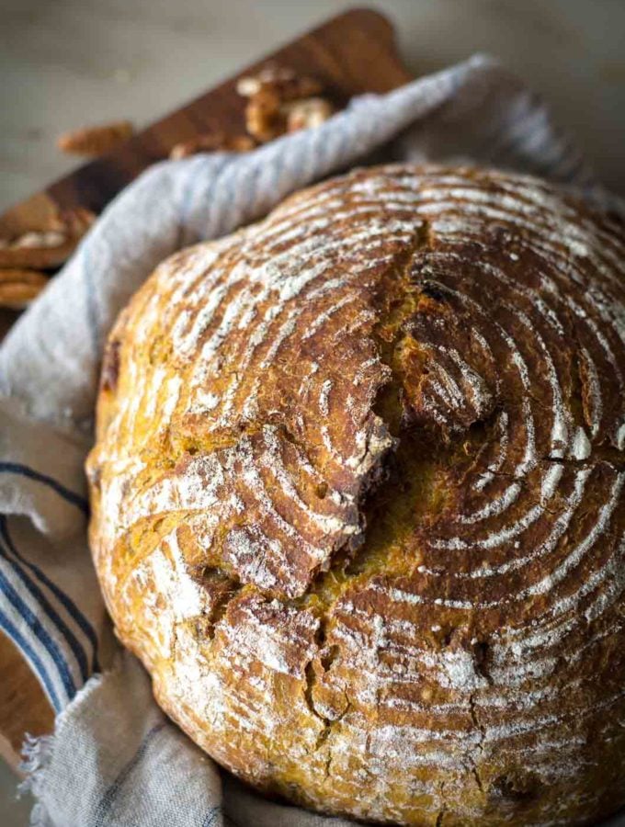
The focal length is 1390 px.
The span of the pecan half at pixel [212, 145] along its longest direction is 3.0 centimeters.
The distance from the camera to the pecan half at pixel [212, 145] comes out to 49.5 centimeters.
